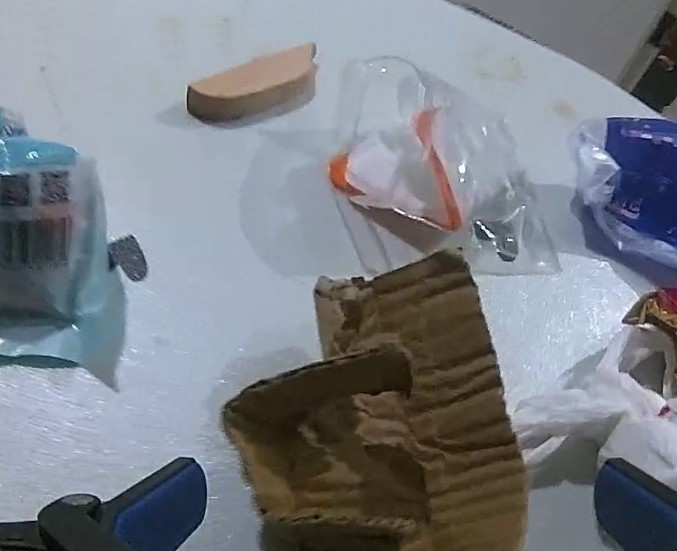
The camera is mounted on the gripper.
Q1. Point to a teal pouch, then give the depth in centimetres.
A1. (0, 241), 18.1 centimetres

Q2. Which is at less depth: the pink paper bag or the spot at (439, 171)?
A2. can't see any pink paper bag

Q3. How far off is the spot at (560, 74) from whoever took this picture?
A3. about 41.6 centimetres

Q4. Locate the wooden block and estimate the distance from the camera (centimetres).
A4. (252, 83), 29.6 centimetres

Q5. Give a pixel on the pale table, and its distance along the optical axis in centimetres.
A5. (6, 461), 17.1 centimetres

